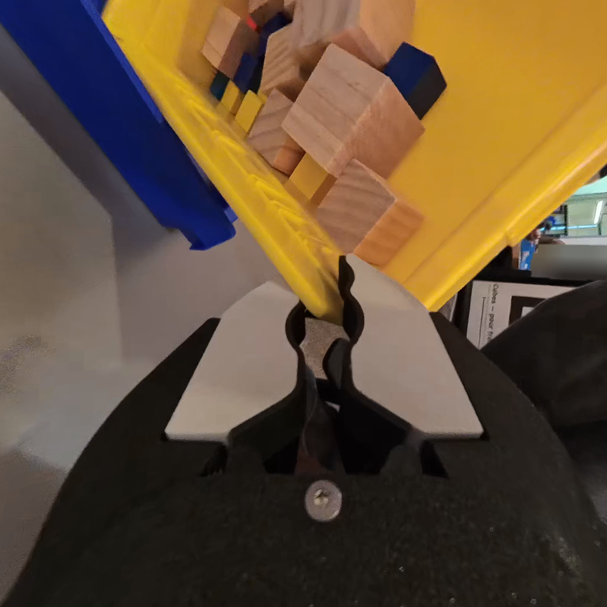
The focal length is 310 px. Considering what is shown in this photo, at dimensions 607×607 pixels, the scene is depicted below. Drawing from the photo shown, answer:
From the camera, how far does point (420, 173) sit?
17.1 cm

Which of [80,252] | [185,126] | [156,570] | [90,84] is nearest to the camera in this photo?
[156,570]

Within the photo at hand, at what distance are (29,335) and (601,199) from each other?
234.81 inches

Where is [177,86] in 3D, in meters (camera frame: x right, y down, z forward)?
(-0.078, -0.139, 0.195)

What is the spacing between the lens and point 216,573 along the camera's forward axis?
45 millimetres

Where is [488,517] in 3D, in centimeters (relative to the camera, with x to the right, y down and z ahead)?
(2.9, 3.2, 4.7)

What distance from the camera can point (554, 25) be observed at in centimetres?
13.5

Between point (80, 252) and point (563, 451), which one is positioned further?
point (80, 252)

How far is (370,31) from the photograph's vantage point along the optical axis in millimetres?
156

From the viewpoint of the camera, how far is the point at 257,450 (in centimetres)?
7.1

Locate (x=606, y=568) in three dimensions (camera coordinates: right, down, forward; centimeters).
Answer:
(4.5, 3.9, 4.4)

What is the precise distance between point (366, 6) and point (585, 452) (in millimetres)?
228

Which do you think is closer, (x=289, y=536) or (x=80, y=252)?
(x=289, y=536)

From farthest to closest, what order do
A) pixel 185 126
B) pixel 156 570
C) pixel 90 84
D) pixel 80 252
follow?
pixel 80 252, pixel 90 84, pixel 185 126, pixel 156 570

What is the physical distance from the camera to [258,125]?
0.653 ft

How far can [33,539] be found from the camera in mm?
229

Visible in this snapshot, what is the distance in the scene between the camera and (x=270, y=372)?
3.06 inches

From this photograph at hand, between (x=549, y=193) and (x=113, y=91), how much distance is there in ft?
0.744

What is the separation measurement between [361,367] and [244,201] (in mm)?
91

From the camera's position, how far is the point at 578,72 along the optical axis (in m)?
0.128

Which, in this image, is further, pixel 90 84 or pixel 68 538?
pixel 90 84

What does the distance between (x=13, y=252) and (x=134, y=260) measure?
0.229 ft

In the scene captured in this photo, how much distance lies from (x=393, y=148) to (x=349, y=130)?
32mm
